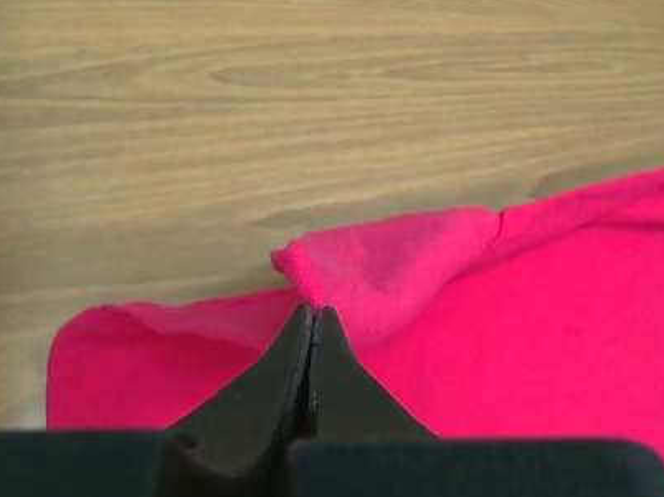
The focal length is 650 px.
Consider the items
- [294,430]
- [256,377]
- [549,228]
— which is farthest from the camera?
[549,228]

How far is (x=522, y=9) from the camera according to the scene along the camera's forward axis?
485mm

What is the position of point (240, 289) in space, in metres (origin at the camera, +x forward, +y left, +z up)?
(0.344, 0.048, -0.022)

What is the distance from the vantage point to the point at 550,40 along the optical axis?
0.485 meters

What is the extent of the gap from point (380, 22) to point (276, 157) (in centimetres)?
13.2

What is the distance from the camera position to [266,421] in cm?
8.3

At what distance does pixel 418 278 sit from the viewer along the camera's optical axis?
319mm

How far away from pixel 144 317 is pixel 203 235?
6.0cm

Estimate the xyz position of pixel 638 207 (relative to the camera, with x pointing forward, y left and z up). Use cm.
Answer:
(44.5, -21.3, 2.9)

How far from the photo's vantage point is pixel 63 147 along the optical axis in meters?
0.335

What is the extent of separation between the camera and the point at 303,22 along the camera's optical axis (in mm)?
412

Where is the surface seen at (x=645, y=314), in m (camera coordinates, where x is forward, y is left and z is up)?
(0.429, -0.210, -0.044)

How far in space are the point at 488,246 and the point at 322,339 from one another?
0.935 feet

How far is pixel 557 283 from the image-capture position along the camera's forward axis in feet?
1.351

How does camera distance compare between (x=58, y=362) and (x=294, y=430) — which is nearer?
(x=294, y=430)

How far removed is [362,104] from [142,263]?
0.558ft

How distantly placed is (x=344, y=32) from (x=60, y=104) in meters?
0.183

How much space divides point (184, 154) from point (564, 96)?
0.284 meters

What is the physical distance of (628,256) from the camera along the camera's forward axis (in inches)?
17.25

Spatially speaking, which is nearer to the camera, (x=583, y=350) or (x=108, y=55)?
(x=108, y=55)

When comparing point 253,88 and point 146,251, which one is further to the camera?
point 253,88

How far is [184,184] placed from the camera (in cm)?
35.2

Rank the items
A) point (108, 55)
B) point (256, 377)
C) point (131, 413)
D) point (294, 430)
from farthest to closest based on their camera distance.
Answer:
point (108, 55) > point (131, 413) > point (256, 377) > point (294, 430)
